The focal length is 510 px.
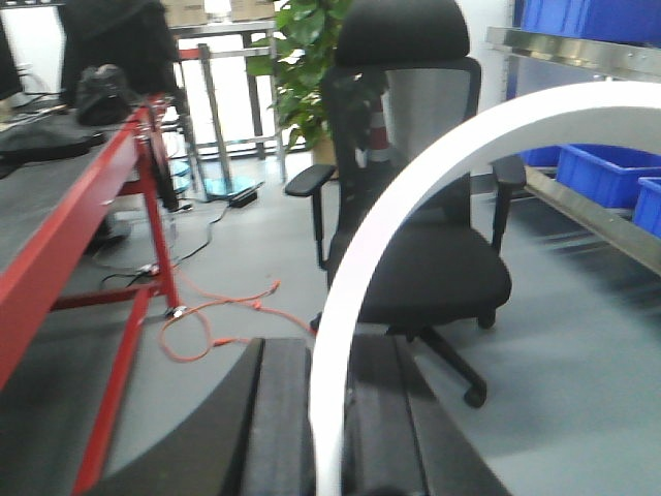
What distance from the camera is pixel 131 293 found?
2.089 m

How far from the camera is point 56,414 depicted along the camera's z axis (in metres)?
1.573

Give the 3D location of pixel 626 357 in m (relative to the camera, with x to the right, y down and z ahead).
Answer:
(0.983, 0.414, 1.664)

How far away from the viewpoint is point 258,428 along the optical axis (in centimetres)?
8.3

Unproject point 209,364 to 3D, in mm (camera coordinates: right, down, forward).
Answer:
(-350, 435, 1643)

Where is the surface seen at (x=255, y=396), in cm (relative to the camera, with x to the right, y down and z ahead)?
(-1.1, 2.9, 8.9)

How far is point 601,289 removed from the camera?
2.039m

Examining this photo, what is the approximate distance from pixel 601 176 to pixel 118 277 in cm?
201.1

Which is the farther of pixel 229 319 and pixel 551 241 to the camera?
pixel 551 241

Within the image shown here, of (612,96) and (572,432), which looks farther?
(572,432)

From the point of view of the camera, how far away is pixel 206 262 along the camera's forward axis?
229.9 cm

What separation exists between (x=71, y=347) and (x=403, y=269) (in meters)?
1.261

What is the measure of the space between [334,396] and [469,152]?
5.1 centimetres

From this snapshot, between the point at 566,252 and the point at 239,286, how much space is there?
144.9cm

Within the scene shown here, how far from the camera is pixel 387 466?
0.074 meters

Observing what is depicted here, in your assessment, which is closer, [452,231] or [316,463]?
[316,463]

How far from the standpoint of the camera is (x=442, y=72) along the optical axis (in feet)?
5.044

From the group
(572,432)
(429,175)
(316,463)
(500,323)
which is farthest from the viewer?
(500,323)

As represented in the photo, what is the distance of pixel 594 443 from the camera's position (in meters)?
1.370

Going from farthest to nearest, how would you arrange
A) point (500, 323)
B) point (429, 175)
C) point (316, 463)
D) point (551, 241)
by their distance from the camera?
point (551, 241) > point (500, 323) > point (429, 175) > point (316, 463)

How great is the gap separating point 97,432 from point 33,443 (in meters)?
0.253

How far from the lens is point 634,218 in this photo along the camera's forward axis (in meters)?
1.600

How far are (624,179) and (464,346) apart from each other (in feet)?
2.491
